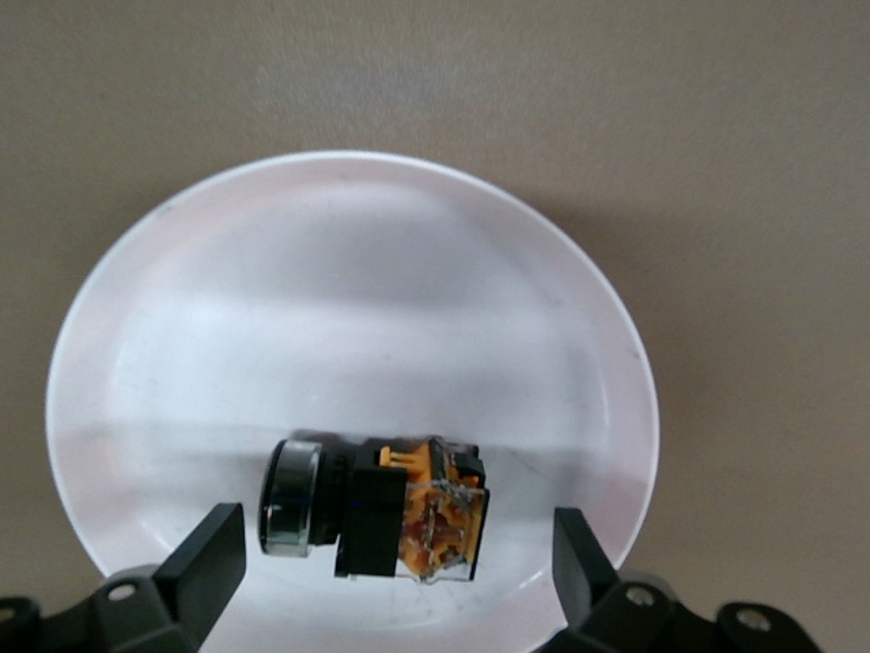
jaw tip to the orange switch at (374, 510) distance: 0.6 inches.
